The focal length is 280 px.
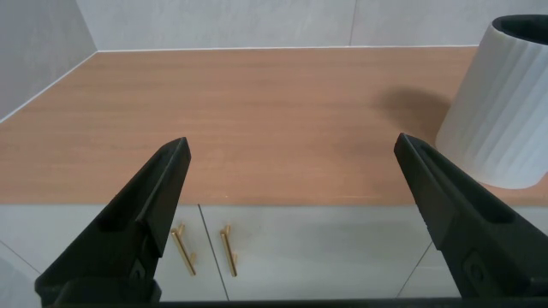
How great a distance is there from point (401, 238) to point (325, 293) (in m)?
0.28

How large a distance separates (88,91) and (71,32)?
9.35 inches

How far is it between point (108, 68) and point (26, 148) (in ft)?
1.11

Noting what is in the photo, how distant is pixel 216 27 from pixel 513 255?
2.859ft

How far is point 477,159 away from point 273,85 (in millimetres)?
431

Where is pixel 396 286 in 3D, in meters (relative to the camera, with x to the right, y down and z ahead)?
(0.288, 0.305, 0.640)

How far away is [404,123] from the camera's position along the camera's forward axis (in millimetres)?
529

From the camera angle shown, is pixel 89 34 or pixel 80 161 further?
pixel 89 34

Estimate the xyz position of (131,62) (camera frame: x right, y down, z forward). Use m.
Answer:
(-0.399, -0.262, 0.781)

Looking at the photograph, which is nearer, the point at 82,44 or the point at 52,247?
the point at 52,247

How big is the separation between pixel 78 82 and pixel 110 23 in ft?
0.75

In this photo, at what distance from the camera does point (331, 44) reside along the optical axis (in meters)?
0.85

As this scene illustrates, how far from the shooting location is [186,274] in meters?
0.58

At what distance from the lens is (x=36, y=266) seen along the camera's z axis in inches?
21.79

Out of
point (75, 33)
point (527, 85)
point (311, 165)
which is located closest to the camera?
point (527, 85)

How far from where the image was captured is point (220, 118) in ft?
1.82

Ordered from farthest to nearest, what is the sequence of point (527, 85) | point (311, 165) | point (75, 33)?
point (75, 33)
point (311, 165)
point (527, 85)

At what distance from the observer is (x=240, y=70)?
0.73 metres

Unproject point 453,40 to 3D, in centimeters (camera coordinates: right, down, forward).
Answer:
(54.6, -34.8, 83.3)

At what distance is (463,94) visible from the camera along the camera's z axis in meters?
0.40

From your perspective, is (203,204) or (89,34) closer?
(203,204)

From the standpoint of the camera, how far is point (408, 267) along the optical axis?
570 mm

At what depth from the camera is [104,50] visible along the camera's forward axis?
0.85 meters
